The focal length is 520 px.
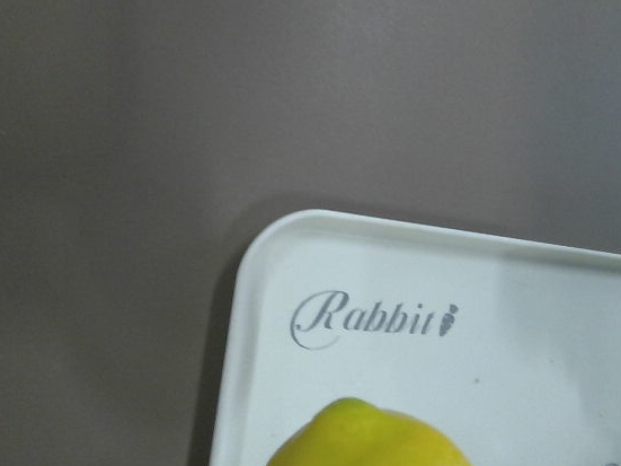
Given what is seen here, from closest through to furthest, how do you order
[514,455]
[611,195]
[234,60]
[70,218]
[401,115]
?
[70,218] < [234,60] < [401,115] < [514,455] < [611,195]

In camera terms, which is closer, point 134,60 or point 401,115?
point 134,60

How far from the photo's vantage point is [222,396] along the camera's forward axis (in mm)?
217

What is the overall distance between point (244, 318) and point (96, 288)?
59mm

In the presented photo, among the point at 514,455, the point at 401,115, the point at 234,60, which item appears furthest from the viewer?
the point at 514,455

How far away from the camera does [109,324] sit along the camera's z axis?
0.686 ft

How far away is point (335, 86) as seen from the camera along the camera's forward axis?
24.3 centimetres

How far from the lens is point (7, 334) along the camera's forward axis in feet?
0.65

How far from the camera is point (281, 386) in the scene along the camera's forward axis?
231 millimetres

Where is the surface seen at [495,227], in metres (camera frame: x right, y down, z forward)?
(0.098, -0.003, 0.275)

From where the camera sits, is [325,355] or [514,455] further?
[514,455]

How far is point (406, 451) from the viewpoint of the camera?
136mm

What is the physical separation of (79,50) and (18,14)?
0.077 ft

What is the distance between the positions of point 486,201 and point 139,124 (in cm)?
17.4

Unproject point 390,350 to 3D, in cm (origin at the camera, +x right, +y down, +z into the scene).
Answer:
(3.8, 5.6, 25.1)

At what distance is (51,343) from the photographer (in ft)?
0.66

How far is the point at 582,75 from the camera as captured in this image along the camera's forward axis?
297mm

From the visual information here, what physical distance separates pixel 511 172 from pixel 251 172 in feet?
0.47

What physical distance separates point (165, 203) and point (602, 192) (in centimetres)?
24.7

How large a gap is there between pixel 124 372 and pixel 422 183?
16.0 centimetres

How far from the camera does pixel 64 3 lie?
20.4cm

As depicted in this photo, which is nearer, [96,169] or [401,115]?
[96,169]

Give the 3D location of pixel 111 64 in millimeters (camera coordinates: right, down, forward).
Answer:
(-79, -66, 210)
